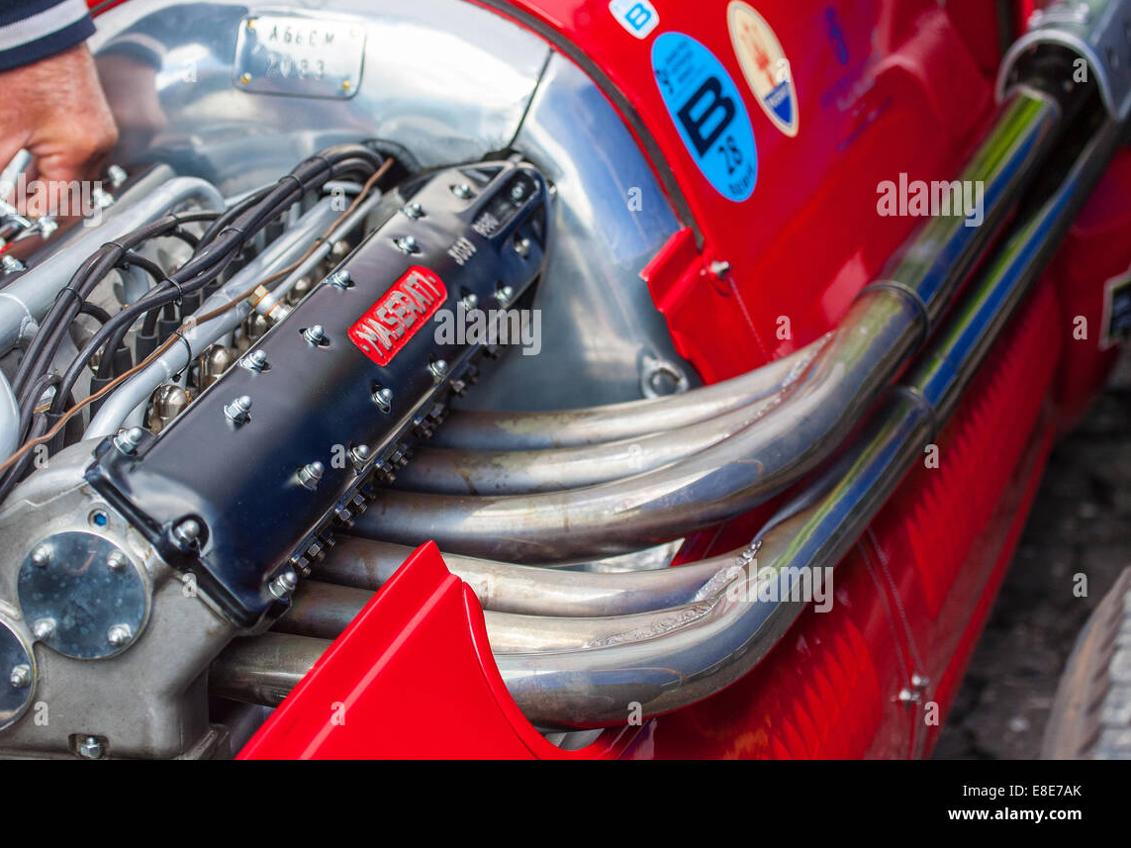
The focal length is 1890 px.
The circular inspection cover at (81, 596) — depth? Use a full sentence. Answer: The range from the camera to the circular inspection cover at (81, 596) is 3.4 ft.
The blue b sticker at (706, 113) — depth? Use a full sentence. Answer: The range from the camera to the blue b sticker at (706, 113) is 4.3 ft.
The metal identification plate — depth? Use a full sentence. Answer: The range from the camera to the metal identification plate is 4.3 ft.
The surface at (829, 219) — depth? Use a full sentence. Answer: The range from the camera to the surface at (829, 219) is 4.6 ft.
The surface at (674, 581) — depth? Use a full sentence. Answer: The range from the camera to the surface at (674, 581) is 3.8 ft.
